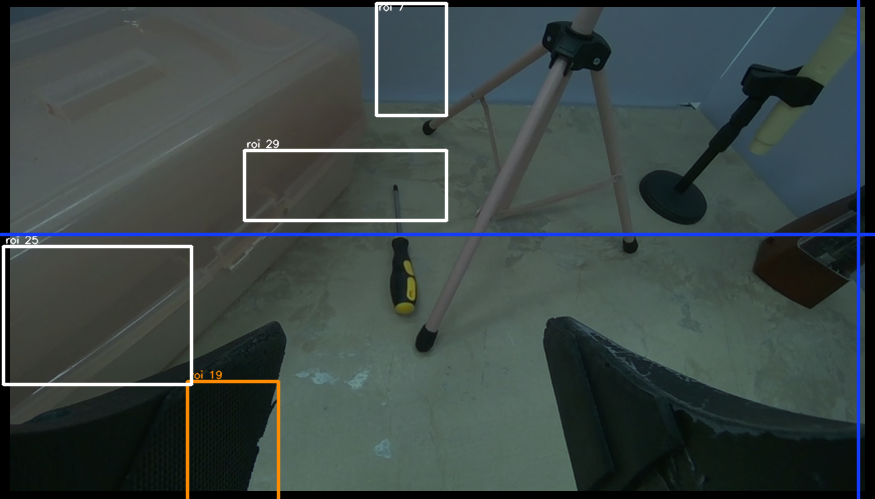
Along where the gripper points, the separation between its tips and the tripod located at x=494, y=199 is 23cm.
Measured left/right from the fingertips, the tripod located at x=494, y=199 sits 6cm right.
